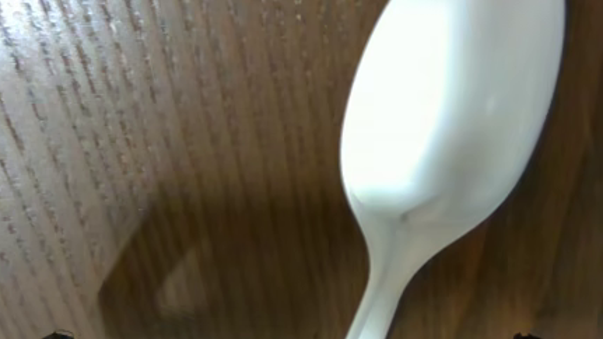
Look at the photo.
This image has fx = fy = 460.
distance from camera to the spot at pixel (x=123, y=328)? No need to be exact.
about 0.10 m
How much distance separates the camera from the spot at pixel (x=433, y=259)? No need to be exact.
about 0.10 m
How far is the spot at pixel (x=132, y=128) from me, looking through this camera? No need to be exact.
about 0.08 m
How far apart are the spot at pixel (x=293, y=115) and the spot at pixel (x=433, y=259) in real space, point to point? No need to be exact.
about 0.05 m
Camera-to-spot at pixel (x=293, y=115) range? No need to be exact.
about 0.09 m
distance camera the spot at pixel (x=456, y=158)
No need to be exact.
about 0.09 m
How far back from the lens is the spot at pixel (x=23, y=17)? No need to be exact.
about 0.08 m
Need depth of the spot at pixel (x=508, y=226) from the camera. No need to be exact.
about 0.10 m
